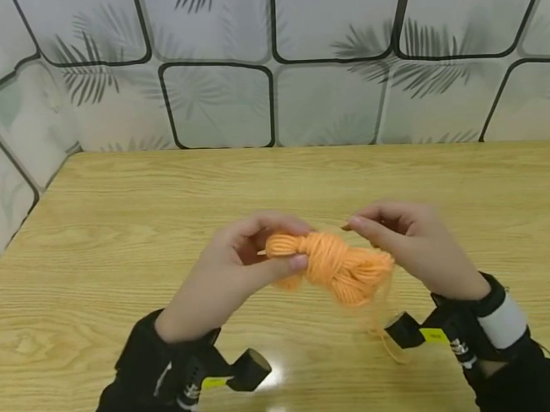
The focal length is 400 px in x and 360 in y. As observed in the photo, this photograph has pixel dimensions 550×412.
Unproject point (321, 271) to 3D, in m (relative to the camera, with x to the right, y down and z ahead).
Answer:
(0.034, 0.052, 0.297)

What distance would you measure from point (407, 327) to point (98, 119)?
624 millimetres

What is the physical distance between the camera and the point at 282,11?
0.559m

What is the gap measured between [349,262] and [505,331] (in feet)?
0.453

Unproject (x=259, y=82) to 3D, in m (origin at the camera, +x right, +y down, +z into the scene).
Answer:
(-0.026, -0.231, 0.651)

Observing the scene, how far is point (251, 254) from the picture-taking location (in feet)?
1.115

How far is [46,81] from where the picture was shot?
66.7cm

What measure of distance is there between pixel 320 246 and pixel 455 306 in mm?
138

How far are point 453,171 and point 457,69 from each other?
193 mm

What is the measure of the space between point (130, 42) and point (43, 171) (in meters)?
0.290

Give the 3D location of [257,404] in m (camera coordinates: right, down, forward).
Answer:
(-0.018, 0.228, 0.441)

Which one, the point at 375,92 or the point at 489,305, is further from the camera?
the point at 375,92

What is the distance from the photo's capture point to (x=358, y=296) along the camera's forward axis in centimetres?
30.5

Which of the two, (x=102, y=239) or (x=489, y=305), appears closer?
(x=489, y=305)

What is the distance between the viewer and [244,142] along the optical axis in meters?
0.757

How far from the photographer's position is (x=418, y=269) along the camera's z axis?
1.105 feet

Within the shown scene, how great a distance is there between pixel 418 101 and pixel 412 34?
13.2 cm

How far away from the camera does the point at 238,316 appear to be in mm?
515

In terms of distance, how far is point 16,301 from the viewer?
21.18 inches

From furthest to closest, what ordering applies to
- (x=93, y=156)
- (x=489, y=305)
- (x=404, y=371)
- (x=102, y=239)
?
(x=93, y=156) > (x=102, y=239) > (x=404, y=371) > (x=489, y=305)

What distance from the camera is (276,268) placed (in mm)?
300

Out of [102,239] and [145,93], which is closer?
[102,239]

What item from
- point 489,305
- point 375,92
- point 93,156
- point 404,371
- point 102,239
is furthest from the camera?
point 93,156
